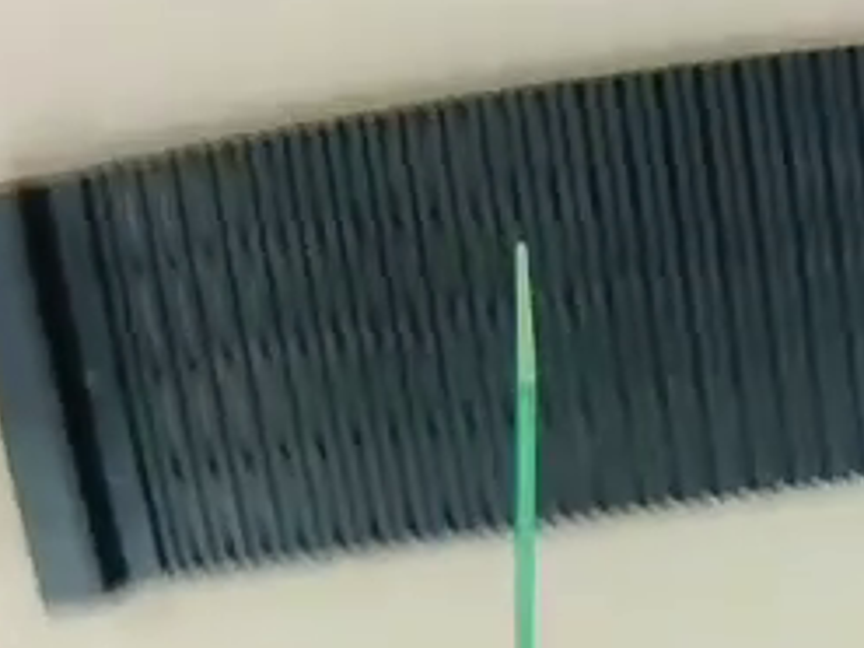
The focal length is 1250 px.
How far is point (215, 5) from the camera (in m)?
0.495
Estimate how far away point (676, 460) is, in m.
0.513
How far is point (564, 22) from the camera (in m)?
0.493
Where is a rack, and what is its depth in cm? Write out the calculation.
Pixel: (785, 355)
Opposite edges: (535, 89), (594, 512)
Size in the image = sqrt((594 - 535)**2 + (512 - 89)**2) = 427 px
Real size ~ 17.5 cm
Distance from the camera = focal length * real size / size in the image = 1250 * 17.5 / 427 = 51.2 cm
